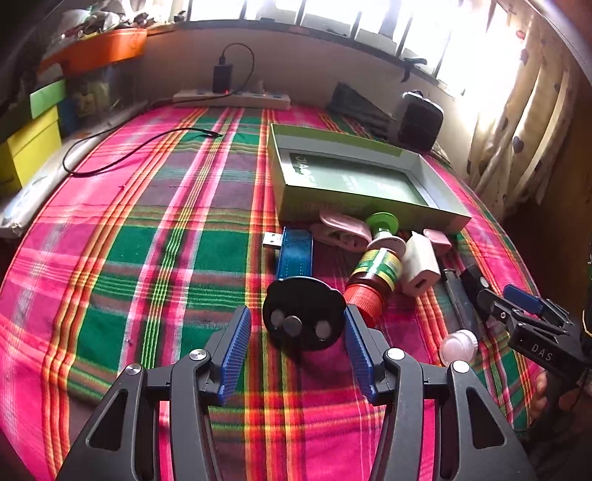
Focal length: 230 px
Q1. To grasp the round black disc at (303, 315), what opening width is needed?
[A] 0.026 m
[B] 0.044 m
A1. B

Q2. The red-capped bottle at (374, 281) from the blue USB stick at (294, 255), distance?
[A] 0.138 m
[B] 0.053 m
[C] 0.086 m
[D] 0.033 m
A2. B

